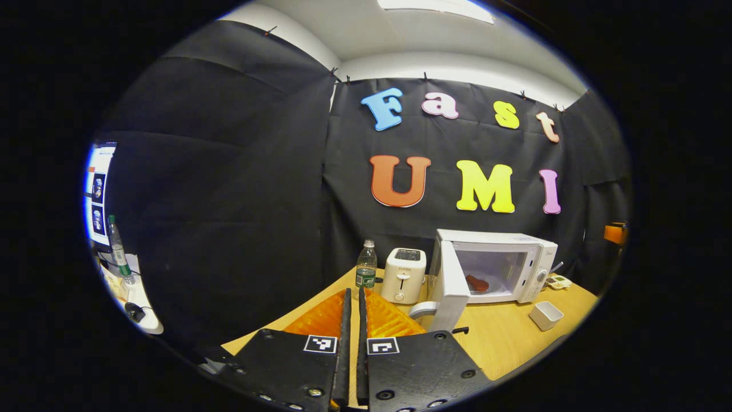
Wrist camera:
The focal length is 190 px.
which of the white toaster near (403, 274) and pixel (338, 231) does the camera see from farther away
pixel (338, 231)

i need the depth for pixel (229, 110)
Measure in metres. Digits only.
0.479

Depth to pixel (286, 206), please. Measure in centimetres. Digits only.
76.3

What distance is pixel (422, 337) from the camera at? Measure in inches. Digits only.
2.5

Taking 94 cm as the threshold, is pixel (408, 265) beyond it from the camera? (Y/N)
N

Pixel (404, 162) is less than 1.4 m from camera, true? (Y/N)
Y

